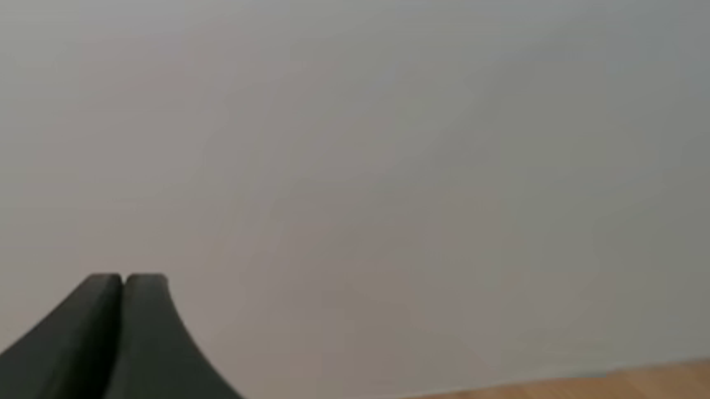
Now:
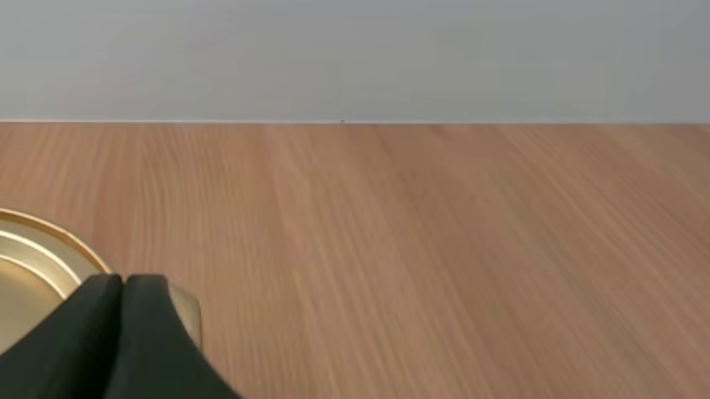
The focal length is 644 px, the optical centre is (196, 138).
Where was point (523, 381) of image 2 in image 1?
out of view
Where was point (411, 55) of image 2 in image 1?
[425, 333]
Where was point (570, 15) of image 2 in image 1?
[560, 280]
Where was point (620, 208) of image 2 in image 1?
out of view
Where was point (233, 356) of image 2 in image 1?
out of view
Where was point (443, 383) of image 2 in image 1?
out of view
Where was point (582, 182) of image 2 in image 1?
out of view
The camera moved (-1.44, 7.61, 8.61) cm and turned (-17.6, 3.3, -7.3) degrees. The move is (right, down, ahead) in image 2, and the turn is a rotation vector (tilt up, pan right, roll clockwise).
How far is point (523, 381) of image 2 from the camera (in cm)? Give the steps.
Same point in image 1: out of view, so can't triangulate
Depth by eye ≈ 28.6 cm
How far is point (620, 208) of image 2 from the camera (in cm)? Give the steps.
Same point in image 1: out of view, so can't triangulate
Depth by eye ≈ 40.7 cm
